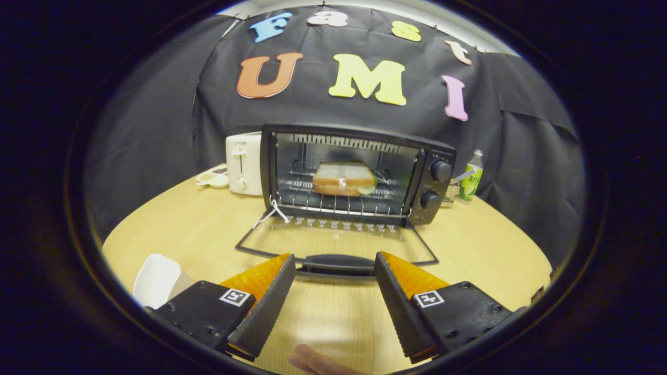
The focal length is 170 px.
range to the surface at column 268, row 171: 0.263 meters
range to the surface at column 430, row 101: 0.613 meters
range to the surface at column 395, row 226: 0.316 meters
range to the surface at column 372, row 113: 0.650 meters
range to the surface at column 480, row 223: 0.329 meters
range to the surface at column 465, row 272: 0.186 meters
